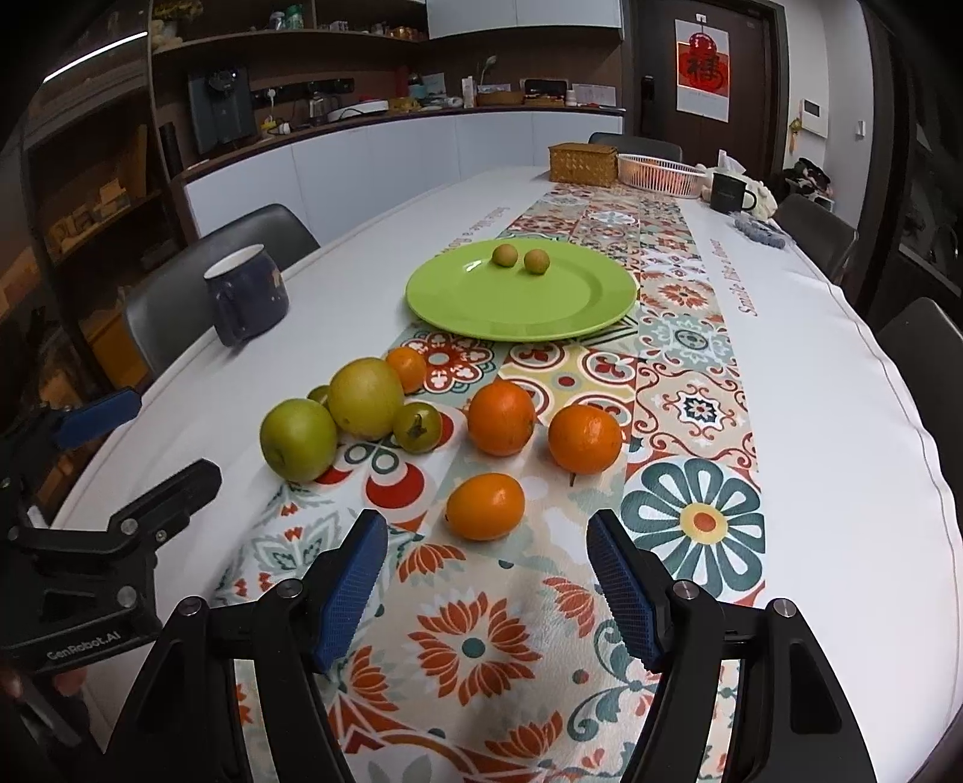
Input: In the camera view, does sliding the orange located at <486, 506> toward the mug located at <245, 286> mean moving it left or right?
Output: left
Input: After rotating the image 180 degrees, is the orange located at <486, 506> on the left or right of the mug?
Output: left
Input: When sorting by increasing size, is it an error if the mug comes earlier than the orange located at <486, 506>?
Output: yes
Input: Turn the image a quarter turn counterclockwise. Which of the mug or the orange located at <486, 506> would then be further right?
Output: the orange
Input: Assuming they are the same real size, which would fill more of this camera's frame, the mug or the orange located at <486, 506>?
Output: the orange
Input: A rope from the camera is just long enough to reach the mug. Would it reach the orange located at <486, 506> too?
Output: yes
